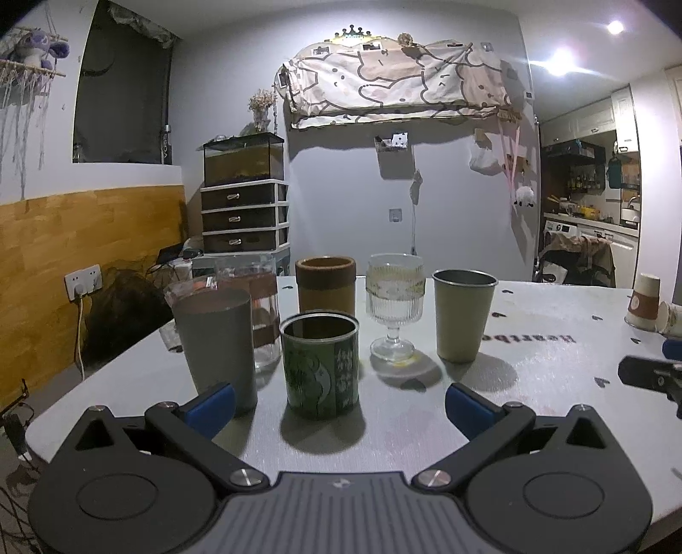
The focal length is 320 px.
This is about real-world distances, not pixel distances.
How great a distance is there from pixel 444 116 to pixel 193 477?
140.8 cm

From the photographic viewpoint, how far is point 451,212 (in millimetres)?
1260

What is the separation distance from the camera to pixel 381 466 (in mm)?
230

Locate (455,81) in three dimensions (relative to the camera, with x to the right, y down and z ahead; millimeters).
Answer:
(491, -975, 1024)

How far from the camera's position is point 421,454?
239 millimetres

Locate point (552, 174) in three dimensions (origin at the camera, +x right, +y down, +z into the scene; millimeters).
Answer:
(2420, -1562, 2786)

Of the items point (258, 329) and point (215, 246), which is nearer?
point (258, 329)

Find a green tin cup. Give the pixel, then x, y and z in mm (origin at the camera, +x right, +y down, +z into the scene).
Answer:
(321,363), at (-16, 45, 270)

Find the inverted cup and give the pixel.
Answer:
(645, 301)

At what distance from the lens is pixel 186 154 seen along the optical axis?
1317 millimetres

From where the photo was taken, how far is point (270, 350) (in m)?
0.387

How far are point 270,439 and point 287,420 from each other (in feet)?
0.098

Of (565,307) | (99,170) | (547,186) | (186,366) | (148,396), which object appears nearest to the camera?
(148,396)

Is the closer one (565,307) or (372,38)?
(565,307)

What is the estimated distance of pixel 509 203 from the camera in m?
1.194

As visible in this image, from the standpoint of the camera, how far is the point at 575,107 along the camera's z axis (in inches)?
71.00

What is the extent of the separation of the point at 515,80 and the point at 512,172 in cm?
46.4

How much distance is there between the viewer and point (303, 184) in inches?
51.86

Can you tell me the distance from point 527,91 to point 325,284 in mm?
1434
